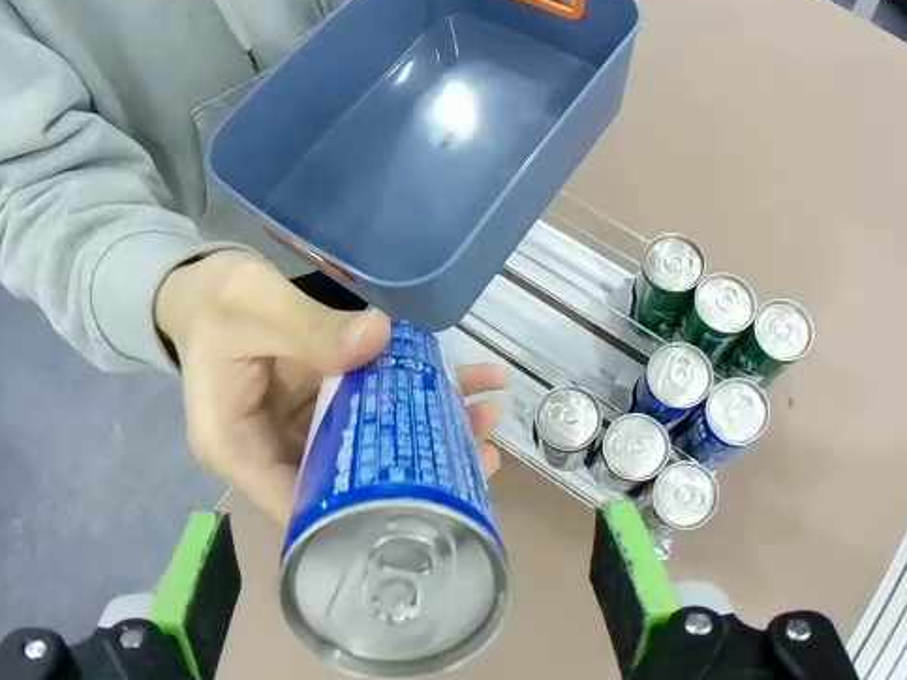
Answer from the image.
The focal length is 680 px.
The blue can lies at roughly five inches from the camera.
